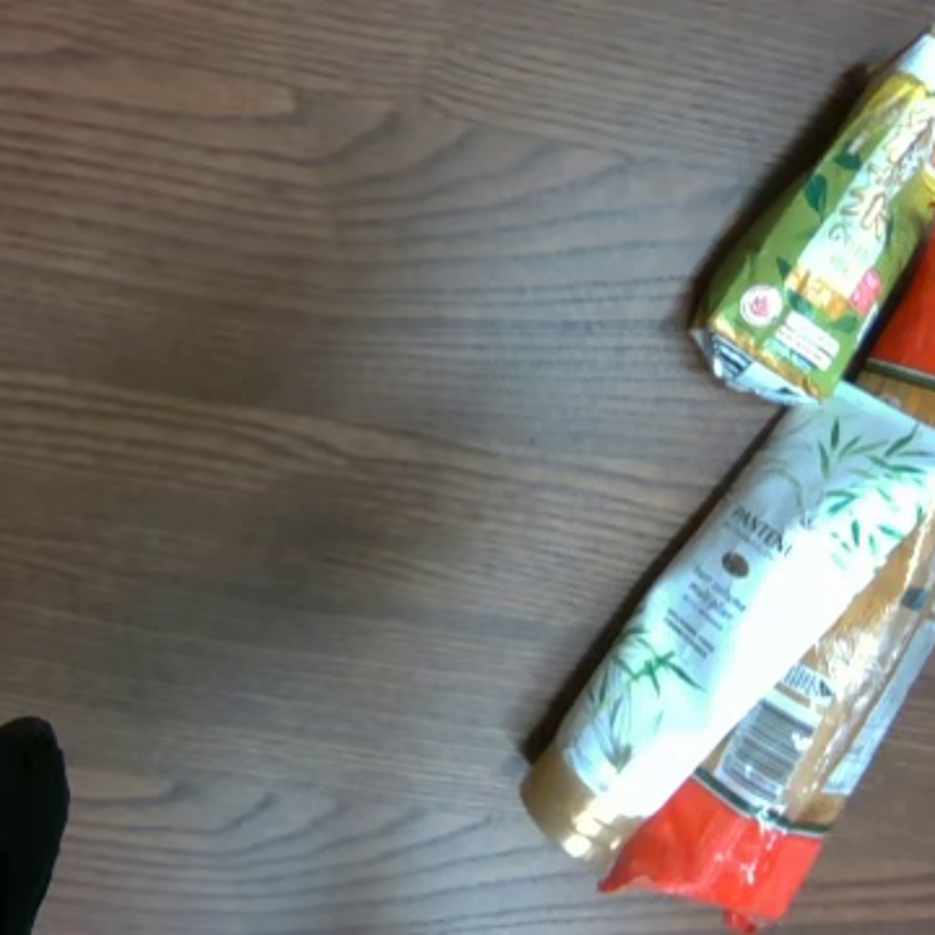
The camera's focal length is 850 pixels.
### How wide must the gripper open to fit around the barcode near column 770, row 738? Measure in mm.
From the image, the width of the barcode near column 770, row 738 is estimated at 26 mm.

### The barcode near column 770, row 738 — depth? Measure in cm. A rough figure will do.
The depth of the barcode near column 770, row 738 is 33 cm.

